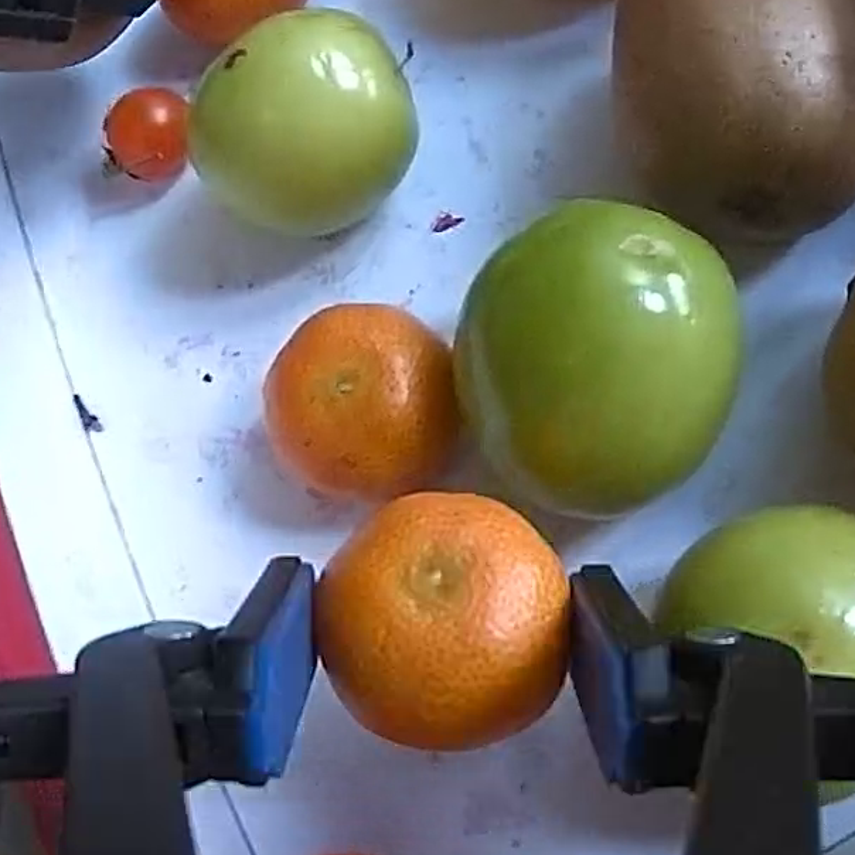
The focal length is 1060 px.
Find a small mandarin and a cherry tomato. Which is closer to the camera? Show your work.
Small mandarin: at (442, 620), depth ≈ 12.0 cm
Cherry tomato: at (147, 135), depth ≈ 24.1 cm
Comparison: 12.0 < 24.1
Answer: small mandarin
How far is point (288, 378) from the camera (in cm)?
19.4
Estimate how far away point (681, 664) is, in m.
0.101
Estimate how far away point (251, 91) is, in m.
0.206
